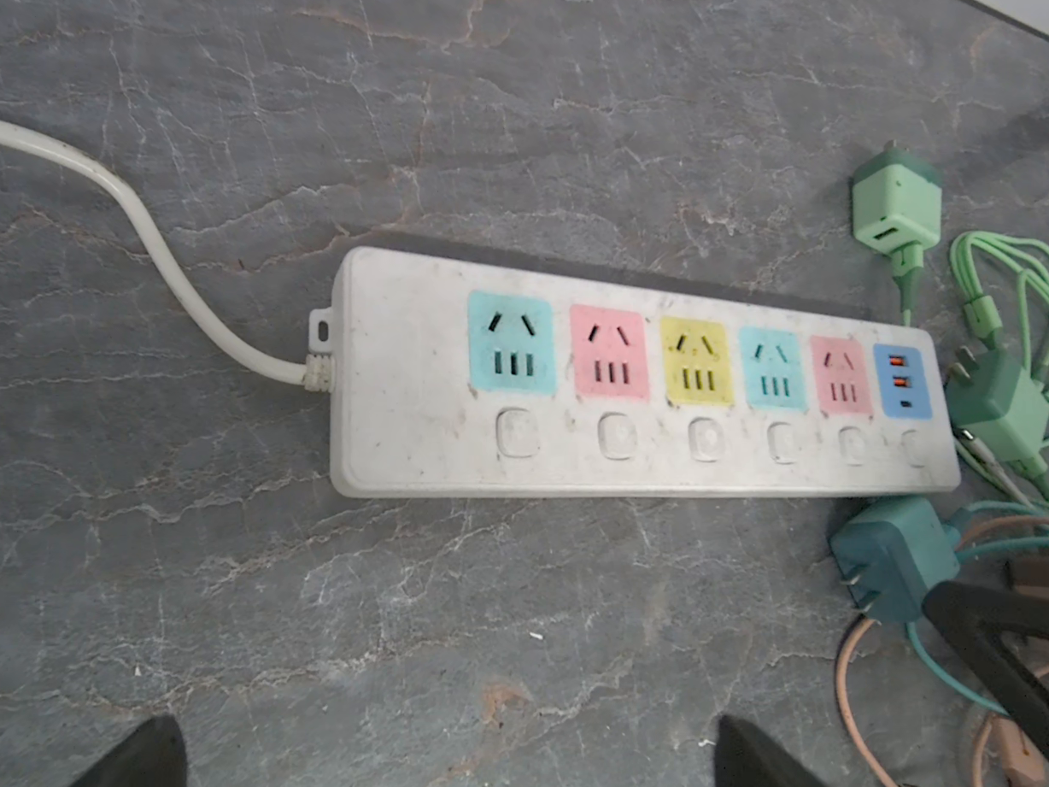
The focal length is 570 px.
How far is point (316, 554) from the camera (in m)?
0.199
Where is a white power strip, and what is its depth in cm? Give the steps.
Pixel: (515, 384)
Edges: (634, 288), (634, 495)
Span in pixels = 495 - 288 = 207 px
True span ~ 7.8 cm
Depth = focal length * true span / span in pixels = 570 * 7.8 / 207 = 21.5 cm
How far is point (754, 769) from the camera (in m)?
0.082
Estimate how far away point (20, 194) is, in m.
0.190
